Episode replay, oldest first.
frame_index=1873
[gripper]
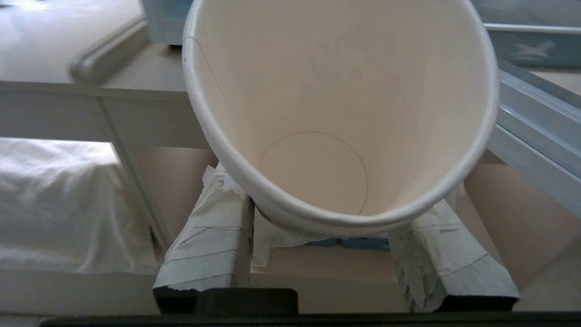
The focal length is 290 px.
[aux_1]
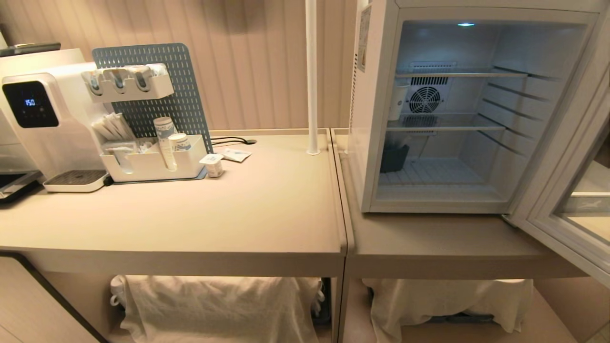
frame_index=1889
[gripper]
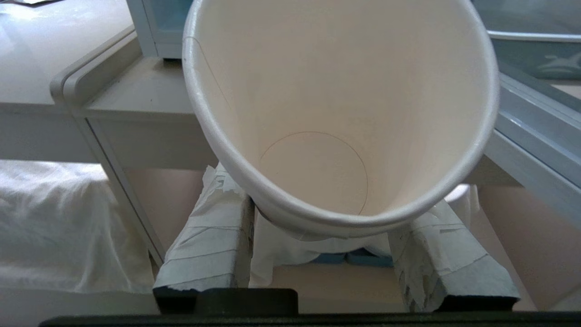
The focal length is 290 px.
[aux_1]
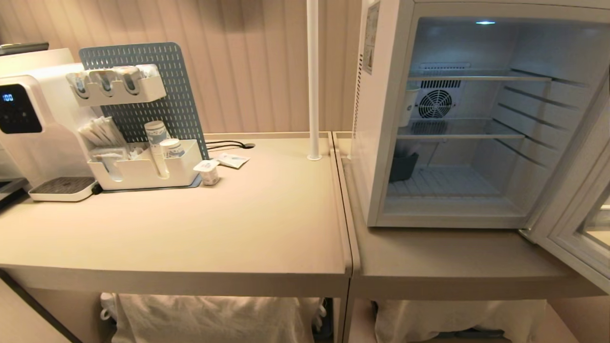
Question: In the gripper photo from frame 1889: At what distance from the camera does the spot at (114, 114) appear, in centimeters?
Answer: Approx. 35.5 cm.

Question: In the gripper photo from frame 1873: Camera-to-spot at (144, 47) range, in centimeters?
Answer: Approx. 49.0 cm.

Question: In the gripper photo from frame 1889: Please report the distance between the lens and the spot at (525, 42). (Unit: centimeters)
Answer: Approx. 39.4 cm.

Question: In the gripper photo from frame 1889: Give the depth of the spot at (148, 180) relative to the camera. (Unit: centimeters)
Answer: Approx. 51.5 cm.

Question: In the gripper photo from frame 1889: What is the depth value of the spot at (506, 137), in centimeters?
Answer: Approx. 23.6 cm.

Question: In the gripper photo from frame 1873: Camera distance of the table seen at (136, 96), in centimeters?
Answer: Approx. 39.4 cm.

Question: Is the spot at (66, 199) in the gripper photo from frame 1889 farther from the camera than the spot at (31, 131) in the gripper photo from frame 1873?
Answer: Yes.

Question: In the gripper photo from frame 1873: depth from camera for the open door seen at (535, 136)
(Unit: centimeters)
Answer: Approx. 22.7 cm.

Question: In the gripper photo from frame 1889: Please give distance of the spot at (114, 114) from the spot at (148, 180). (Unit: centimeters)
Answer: Approx. 18.7 cm.

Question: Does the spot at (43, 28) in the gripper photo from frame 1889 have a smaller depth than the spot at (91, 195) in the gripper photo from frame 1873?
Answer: Yes.

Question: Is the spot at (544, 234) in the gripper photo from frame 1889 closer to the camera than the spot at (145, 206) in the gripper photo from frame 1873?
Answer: No.

